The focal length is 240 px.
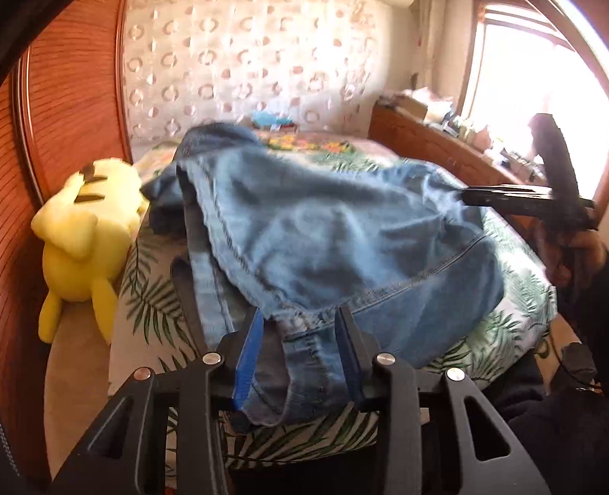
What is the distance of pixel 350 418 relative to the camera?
13.2 cm

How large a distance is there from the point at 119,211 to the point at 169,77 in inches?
66.27

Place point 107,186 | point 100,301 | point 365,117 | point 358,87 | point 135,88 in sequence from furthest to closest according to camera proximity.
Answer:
point 365,117
point 358,87
point 135,88
point 107,186
point 100,301

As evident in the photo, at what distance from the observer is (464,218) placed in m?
0.355

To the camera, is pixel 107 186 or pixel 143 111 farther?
pixel 143 111

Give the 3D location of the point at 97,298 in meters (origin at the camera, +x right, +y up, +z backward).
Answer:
(-0.388, -0.091, -0.316)

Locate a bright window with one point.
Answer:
[536, 74]

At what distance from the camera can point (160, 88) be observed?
1.342m

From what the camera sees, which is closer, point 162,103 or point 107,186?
point 107,186

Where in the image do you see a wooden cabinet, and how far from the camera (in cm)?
(421, 139), 157.0 cm

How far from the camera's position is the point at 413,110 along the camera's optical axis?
5.216ft

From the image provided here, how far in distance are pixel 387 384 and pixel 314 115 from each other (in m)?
2.225

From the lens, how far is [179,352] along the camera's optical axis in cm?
14.9

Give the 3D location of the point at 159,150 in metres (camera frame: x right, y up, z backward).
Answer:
(-0.727, 0.497, -0.974)

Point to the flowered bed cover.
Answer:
[509,317]

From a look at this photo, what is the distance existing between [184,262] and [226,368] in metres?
0.140

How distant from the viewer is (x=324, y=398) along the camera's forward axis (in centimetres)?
10.5

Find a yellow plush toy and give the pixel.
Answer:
[85,244]

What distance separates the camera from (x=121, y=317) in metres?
0.157

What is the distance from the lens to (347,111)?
194.6 cm

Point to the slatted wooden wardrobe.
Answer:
[73,112]

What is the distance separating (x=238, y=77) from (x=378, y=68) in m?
1.275
